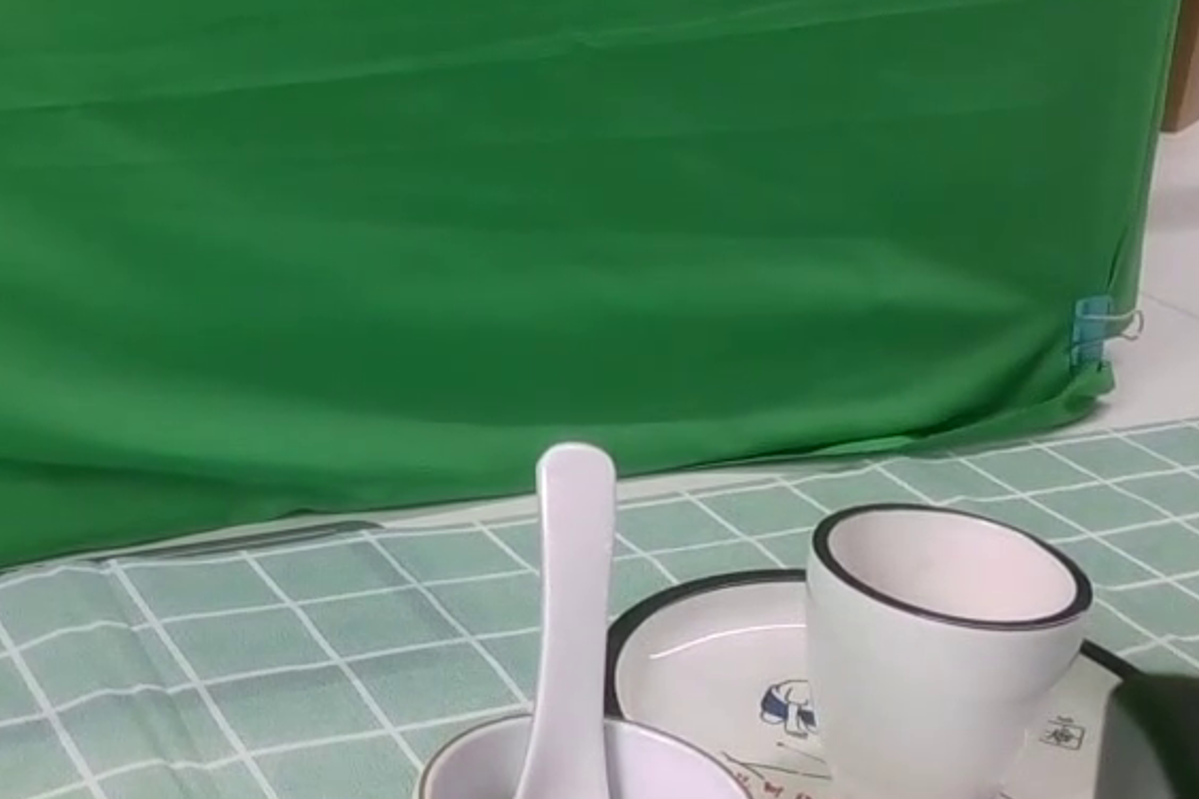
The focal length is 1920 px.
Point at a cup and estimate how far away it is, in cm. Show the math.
Location: (940, 593)
Edges: (806, 643), (1047, 697)
Size in the image = sqrt((1047 - 806)^2 + (697 - 643)^2) = 247 px
True size ≈ 6.8 cm
Distance = focal length * true size / size in the image = 1920 * 6.8 / 247 = 52.9 cm
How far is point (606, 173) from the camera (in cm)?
71.4
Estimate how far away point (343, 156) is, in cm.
66.1
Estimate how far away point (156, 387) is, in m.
0.659
